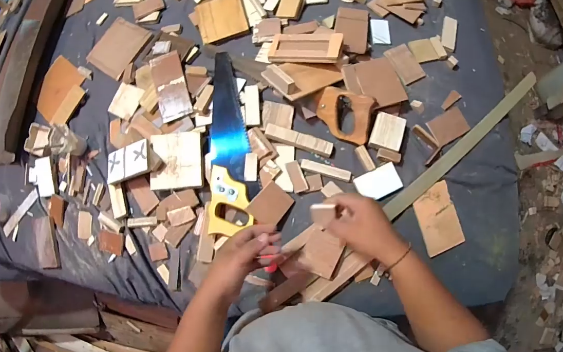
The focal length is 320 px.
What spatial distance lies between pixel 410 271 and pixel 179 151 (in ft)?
1.61

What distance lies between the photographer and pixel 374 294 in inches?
23.49

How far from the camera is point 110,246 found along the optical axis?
635mm

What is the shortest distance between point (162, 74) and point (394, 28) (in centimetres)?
116.0

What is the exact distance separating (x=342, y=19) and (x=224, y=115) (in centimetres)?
35.8

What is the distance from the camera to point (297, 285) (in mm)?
579

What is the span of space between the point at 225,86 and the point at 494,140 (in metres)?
0.63

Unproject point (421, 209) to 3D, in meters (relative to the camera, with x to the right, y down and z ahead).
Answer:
(0.285, 0.071, 0.602)

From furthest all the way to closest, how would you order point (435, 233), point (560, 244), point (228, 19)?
point (560, 244) → point (228, 19) → point (435, 233)

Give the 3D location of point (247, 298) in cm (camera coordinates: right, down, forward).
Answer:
(-7.3, 24.6, 60.4)

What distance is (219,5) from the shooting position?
692 millimetres

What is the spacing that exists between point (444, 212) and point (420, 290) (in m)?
0.26

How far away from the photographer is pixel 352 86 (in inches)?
24.56

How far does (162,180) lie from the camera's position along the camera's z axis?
0.62 meters

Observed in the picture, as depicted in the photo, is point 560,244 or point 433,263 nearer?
point 433,263

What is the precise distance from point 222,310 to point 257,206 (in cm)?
23.3

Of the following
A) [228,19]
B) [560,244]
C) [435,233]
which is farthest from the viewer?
[560,244]

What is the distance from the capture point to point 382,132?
616 mm

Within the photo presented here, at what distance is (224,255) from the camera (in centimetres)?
44.4

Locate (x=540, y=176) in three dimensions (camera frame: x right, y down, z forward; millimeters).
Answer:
(1374, 23, 1276)

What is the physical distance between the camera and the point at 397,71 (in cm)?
64.9

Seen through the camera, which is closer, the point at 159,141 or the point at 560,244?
the point at 159,141

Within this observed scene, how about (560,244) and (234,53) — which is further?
(560,244)
